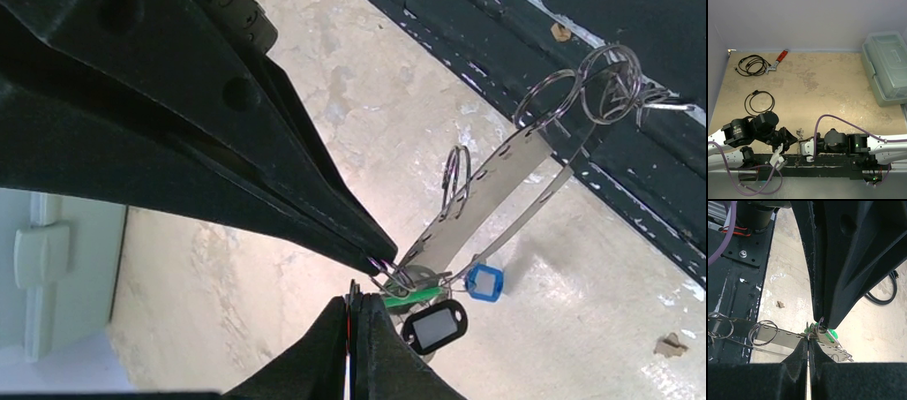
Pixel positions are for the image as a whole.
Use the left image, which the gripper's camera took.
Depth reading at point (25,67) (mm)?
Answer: Roughly 90 millimetres
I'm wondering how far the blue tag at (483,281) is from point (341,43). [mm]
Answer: Roughly 215 millimetres
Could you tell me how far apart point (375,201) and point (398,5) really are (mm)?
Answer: Roughly 145 millimetres
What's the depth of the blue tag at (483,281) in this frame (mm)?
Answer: Roughly 328 millimetres
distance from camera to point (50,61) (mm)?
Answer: Roughly 93 millimetres
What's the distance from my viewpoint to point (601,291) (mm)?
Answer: Roughly 283 millimetres
